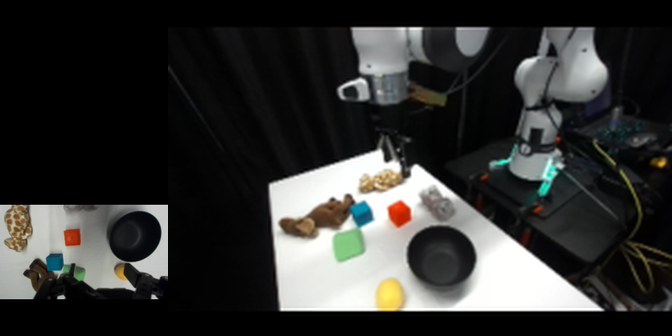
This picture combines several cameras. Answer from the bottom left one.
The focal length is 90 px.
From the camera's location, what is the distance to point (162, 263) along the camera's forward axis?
15.94 inches

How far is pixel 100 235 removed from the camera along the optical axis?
0.372m

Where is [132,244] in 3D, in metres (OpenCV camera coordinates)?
(0.200, -0.035, 0.377)

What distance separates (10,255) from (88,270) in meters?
0.358

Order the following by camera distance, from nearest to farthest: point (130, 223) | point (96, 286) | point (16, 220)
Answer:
point (16, 220)
point (130, 223)
point (96, 286)

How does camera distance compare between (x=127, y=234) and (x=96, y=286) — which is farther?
(x=96, y=286)

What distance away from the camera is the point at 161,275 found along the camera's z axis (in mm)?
422

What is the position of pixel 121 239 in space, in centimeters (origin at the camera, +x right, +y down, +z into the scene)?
(15.4, -5.9, 37.1)

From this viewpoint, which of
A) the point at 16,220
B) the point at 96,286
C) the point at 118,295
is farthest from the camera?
the point at 96,286

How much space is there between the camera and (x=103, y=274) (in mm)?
424

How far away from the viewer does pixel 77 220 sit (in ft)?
1.169

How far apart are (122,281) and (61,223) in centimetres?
38.2

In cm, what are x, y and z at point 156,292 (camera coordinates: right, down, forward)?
(8.2, 4.5, 10.3)

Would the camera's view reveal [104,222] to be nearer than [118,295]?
No

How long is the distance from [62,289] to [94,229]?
0.304m

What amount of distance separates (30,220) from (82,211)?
0.207 meters

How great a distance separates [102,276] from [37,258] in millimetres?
306

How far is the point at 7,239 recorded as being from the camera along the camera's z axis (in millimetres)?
322

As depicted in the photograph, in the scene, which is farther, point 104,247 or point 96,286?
point 96,286

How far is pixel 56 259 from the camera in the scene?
13.94 inches

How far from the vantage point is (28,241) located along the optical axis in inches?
15.07

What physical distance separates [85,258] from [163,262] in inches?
13.65

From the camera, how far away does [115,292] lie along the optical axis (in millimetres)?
84
